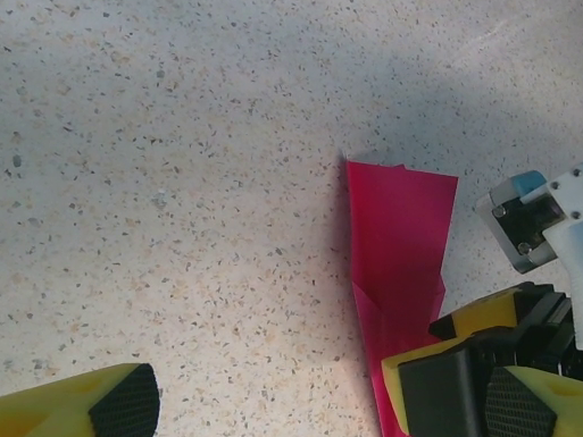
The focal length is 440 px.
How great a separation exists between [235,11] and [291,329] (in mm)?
199

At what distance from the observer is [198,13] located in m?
0.27

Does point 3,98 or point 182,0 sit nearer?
point 3,98

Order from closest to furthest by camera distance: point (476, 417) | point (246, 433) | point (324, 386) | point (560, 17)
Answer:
point (476, 417), point (246, 433), point (324, 386), point (560, 17)

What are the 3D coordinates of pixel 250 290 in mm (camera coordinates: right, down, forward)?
(-22, 40, 247)

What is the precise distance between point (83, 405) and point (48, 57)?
0.20 m

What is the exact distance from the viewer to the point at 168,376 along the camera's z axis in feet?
0.71

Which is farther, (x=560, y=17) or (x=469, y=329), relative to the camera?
(x=560, y=17)

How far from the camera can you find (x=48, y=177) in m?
0.21

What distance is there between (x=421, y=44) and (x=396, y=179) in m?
0.14

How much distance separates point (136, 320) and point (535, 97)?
17.50 inches

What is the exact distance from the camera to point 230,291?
0.24 metres

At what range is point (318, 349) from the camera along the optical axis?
26.1 cm

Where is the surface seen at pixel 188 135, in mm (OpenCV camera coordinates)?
(-57, -46, 247)

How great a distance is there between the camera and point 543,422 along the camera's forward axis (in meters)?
0.07

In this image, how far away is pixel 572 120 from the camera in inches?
19.12

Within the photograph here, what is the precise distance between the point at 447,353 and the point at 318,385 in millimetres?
94

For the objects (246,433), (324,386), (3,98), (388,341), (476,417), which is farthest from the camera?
(388,341)

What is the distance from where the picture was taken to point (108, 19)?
0.24 meters

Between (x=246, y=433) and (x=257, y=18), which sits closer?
(x=246, y=433)

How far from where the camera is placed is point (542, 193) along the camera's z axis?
0.18 metres

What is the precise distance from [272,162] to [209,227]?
0.06 m

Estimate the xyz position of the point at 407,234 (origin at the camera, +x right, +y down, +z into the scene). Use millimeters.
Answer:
(81, 11, 304)
